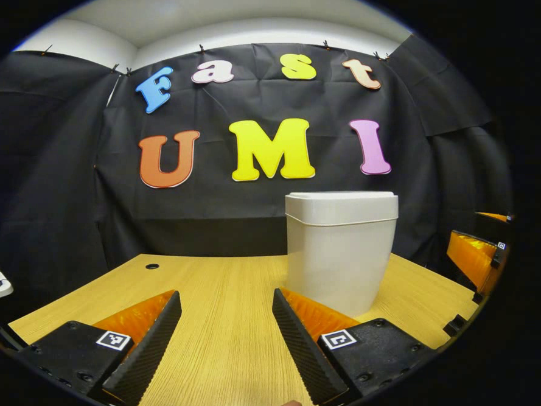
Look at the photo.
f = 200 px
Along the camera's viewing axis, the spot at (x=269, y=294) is 0.436 metres out.
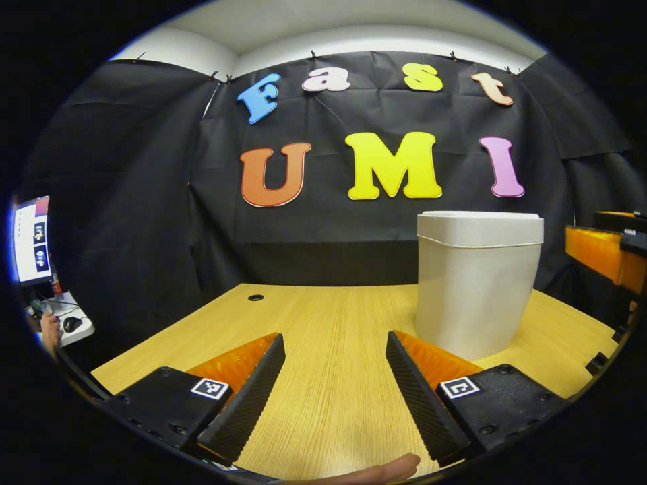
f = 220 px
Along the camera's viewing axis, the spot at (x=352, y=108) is 0.728 metres out.
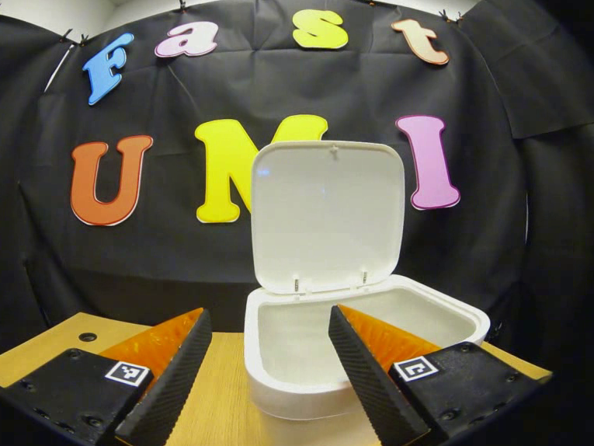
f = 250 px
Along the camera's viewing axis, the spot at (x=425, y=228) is 0.619 metres out.
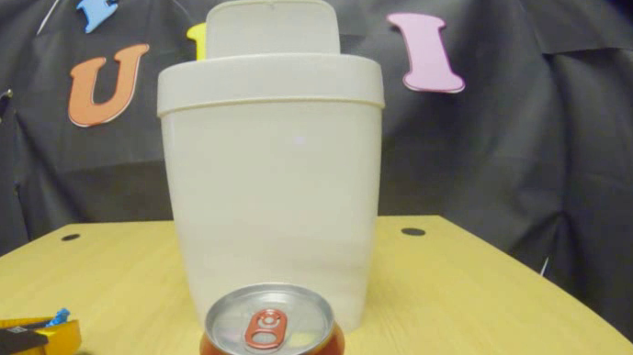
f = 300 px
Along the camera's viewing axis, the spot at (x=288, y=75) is 0.223 metres out.
